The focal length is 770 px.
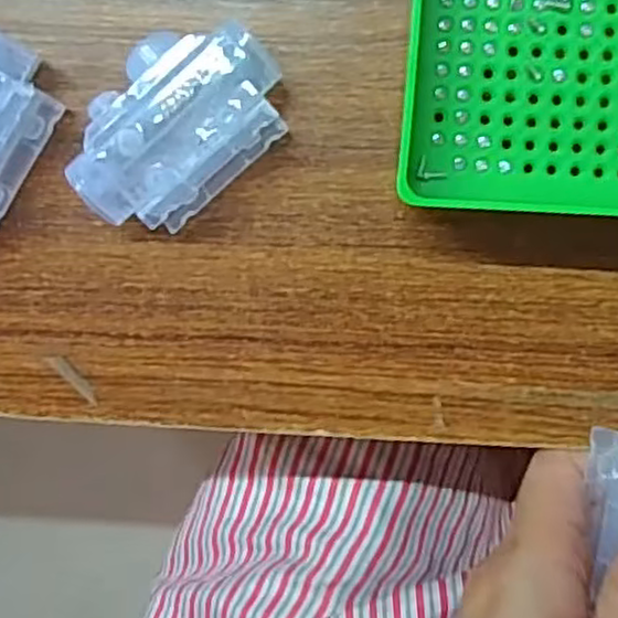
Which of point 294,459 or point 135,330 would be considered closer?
point 135,330

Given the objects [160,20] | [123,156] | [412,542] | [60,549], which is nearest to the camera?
[123,156]

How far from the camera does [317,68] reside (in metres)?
0.242

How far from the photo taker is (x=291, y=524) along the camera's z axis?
379mm

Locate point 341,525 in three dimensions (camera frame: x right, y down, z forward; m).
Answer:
(0.015, 0.098, 0.370)

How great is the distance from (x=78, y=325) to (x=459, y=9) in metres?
0.160

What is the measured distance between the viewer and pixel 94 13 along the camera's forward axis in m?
0.245

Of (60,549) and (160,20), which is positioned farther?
(60,549)

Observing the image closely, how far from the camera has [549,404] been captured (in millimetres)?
252

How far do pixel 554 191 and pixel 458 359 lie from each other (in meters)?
0.062

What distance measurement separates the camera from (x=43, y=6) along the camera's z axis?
24.5 centimetres

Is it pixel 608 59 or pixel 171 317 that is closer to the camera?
pixel 608 59

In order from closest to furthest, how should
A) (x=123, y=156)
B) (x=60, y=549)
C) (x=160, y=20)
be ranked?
(x=123, y=156) → (x=160, y=20) → (x=60, y=549)

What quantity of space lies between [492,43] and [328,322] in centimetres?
10.2

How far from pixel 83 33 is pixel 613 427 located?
0.215 metres

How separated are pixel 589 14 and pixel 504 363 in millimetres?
112

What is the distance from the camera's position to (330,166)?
0.809 ft

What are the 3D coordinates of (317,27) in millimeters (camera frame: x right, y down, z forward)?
(3, -92, 241)

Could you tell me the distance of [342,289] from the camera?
252 millimetres

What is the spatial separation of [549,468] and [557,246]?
0.232ft

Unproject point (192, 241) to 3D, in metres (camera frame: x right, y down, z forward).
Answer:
(-0.038, -0.023, 0.253)

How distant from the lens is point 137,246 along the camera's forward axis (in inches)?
10.04

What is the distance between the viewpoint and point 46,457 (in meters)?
1.069
